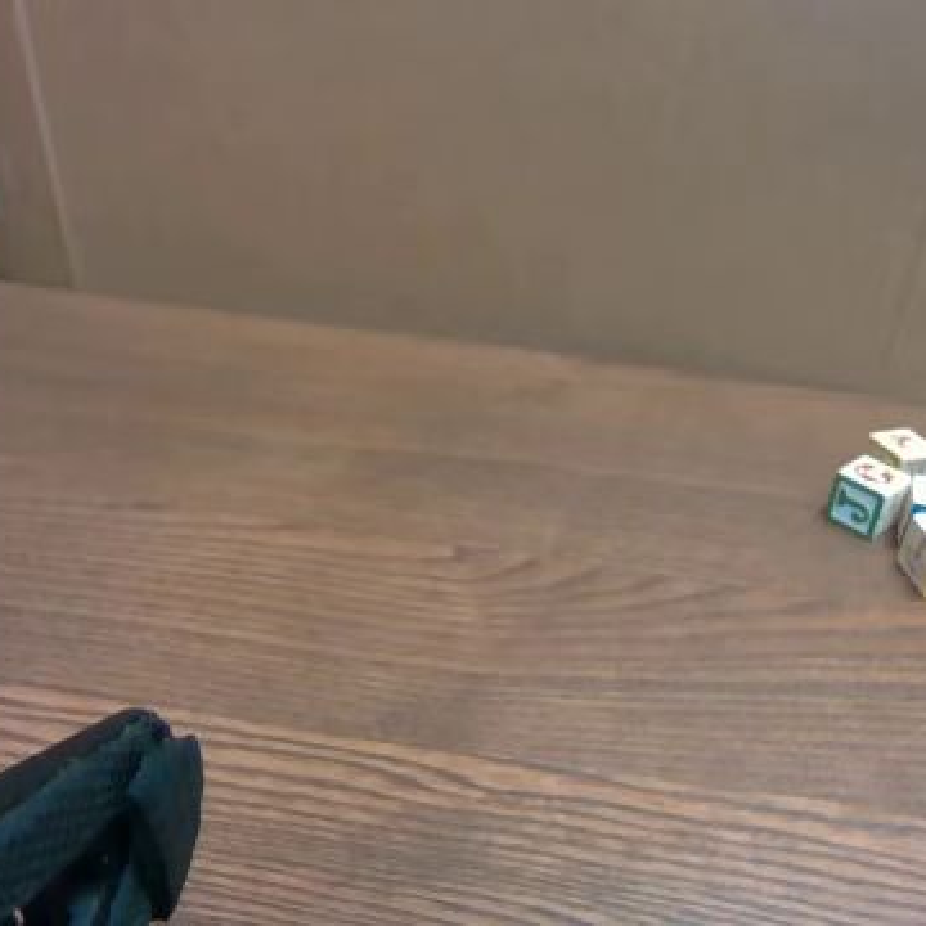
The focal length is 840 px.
How far do the arm's fingertips sit from the white cube at <904, 448>? roughly 42.7 cm
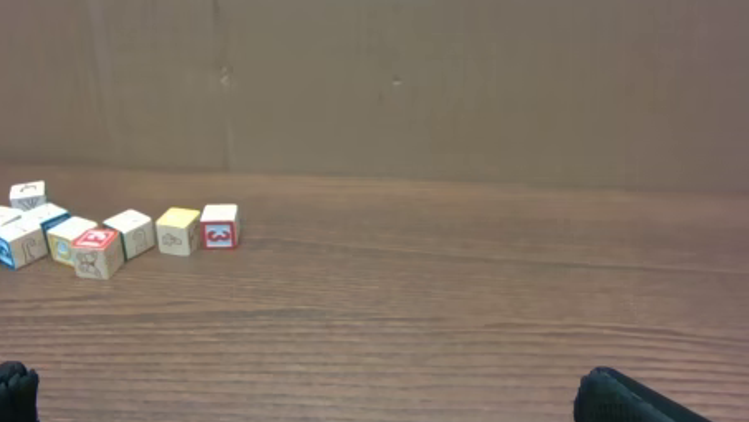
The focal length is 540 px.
How far do the arm's fingertips sit from the white cube at <133, 224>? roughly 40.5 cm
